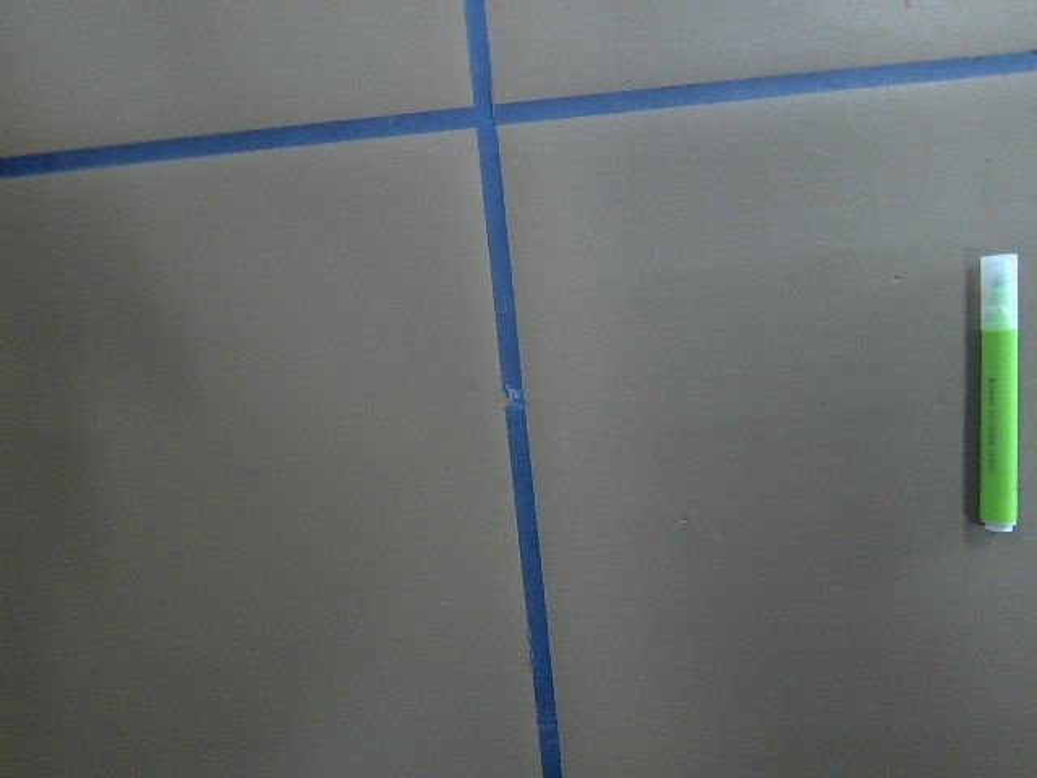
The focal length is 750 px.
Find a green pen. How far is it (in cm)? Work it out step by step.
Position in the image: (998, 393)
Endpoints: (998, 255), (998, 530)
Size in pixels = 530 - 255 = 275 px
Actual size ~ 13.5 cm
Depth = focal length * actual size / size in pixels = 750 * 13.5 / 275 = 36.8 cm
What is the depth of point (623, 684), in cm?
37.7
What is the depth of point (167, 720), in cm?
37.7
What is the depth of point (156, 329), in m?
0.37
